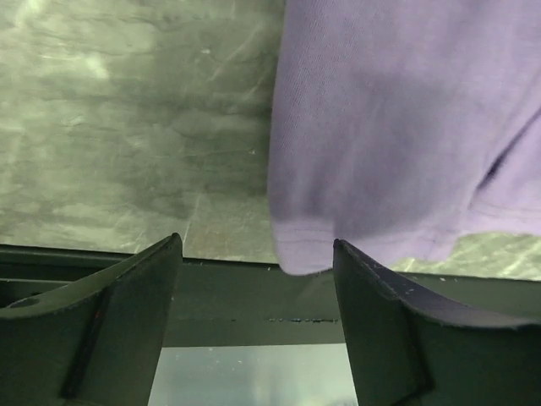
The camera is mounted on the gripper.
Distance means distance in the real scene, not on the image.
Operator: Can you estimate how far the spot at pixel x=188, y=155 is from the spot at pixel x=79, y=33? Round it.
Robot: ~5 cm
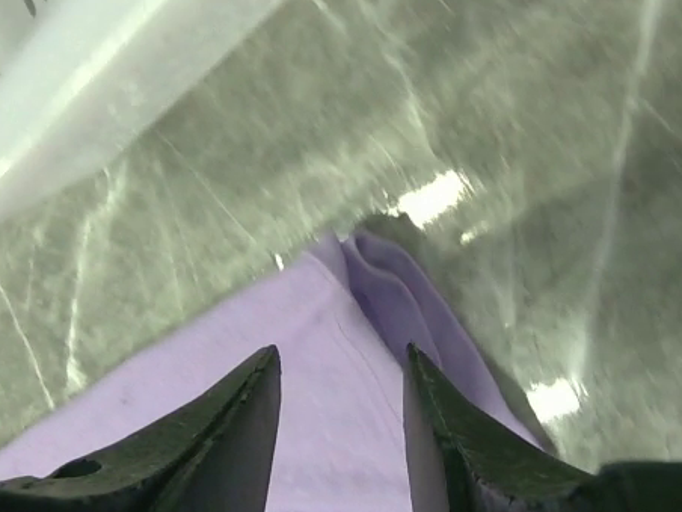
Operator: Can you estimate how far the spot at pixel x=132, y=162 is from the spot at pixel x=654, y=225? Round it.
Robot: ~18 cm
